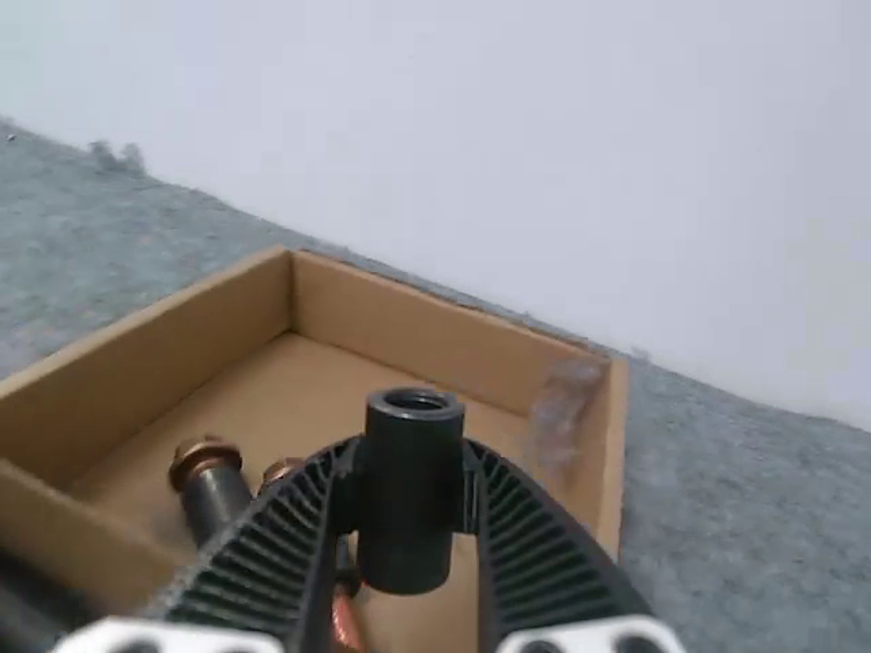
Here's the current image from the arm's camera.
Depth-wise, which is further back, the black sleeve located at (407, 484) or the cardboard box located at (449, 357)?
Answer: the cardboard box
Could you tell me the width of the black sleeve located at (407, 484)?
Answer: approx. 0.019 metres
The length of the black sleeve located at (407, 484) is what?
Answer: approx. 0.037 metres
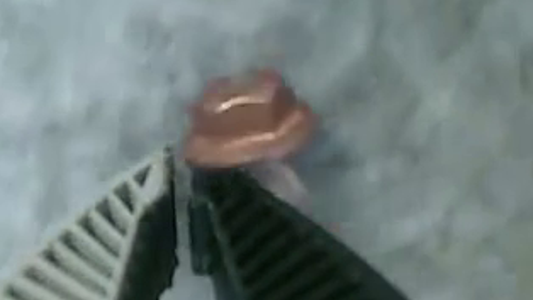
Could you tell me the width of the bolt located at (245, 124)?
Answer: approx. 0.018 metres
